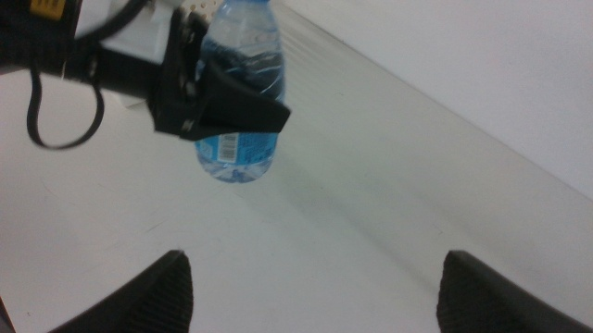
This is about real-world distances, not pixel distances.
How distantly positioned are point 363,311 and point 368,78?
42.7cm

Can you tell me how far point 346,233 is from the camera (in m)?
0.469

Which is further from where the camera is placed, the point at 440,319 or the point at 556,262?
the point at 556,262

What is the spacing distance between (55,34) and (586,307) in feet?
1.695

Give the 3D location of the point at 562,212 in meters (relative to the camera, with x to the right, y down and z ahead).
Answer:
(0.332, 0.057, 0.525)

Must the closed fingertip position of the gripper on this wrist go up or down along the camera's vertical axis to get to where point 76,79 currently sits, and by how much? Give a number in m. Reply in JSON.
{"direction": "up", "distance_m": 0.083}

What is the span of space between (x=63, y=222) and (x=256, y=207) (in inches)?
7.91

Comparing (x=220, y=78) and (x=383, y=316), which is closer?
(x=220, y=78)

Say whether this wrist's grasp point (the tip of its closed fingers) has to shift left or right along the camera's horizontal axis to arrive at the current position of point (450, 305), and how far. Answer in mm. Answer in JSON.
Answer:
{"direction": "right", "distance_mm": 34}

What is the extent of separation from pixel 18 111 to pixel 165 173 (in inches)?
9.03

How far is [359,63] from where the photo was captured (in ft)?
2.442

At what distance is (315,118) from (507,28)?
276 millimetres

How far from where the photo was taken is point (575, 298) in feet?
1.420

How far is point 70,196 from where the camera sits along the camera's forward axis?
463mm

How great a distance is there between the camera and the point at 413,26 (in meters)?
0.652

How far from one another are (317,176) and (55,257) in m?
0.297

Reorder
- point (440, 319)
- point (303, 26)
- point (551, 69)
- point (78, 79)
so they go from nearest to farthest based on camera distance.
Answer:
point (440, 319), point (78, 79), point (551, 69), point (303, 26)

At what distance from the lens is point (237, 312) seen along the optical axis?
1.277ft

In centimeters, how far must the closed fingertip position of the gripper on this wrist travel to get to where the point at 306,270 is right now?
31.9

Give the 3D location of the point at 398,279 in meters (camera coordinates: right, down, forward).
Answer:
(0.105, 0.116, 0.431)

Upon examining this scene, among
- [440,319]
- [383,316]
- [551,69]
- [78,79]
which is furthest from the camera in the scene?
[551,69]

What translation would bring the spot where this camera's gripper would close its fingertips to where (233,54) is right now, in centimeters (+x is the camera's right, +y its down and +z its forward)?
(-4.7, -10.4, 15.0)

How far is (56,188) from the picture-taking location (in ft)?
1.540

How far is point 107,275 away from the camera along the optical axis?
1.316ft

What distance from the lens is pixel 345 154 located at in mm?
566

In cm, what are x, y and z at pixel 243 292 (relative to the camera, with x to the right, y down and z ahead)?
(-5.1, 12.1, 40.4)

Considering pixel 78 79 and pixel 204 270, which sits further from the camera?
pixel 204 270
